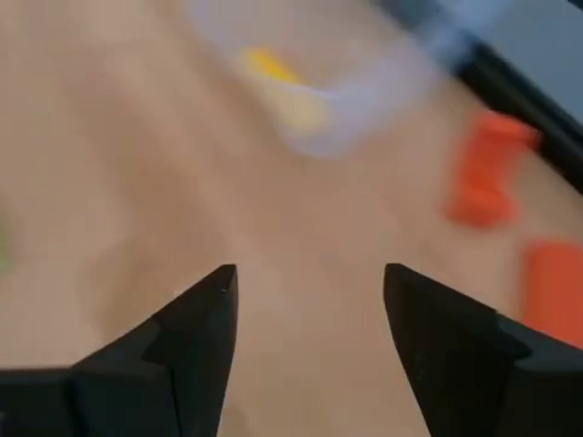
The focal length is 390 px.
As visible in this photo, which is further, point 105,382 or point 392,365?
point 392,365

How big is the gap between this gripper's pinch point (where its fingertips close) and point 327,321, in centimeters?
12.4

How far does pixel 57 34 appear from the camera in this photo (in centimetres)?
31.3

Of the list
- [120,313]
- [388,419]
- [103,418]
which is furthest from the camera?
[120,313]

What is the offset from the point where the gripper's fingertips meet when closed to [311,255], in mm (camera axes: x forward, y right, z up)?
(130, 4, -4)

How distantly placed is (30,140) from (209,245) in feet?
0.528

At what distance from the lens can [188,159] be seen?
26.7cm

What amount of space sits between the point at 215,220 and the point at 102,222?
0.076m

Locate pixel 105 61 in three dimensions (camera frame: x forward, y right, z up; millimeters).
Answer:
(301, -147, 123)

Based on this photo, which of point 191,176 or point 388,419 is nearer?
point 388,419

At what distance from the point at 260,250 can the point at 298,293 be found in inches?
1.38

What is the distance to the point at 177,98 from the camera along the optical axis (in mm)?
285

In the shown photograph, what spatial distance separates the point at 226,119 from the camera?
277 mm

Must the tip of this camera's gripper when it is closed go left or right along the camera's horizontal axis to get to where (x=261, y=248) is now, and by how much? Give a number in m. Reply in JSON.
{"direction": "left", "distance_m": 0.026}

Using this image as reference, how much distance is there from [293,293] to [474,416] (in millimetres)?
168

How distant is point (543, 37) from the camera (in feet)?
0.970

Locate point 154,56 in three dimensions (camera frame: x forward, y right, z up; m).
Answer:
(0.300, -0.107, 0.126)

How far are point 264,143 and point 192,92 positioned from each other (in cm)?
7.1

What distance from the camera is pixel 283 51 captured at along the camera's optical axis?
0.293m

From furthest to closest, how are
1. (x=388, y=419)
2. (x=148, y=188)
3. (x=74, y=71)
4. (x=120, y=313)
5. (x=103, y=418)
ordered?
1. (x=74, y=71)
2. (x=148, y=188)
3. (x=120, y=313)
4. (x=388, y=419)
5. (x=103, y=418)

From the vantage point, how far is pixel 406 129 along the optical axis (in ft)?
0.876

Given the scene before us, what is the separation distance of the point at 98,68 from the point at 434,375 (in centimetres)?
31.9

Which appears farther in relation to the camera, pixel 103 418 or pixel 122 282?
pixel 122 282

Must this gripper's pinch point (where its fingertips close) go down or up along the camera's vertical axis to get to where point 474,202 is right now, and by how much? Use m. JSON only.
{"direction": "up", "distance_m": 0.028}

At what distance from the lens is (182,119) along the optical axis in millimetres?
279

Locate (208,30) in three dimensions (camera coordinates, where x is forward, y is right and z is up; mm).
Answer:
(307, -66, 149)

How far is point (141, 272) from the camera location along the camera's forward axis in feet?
0.789
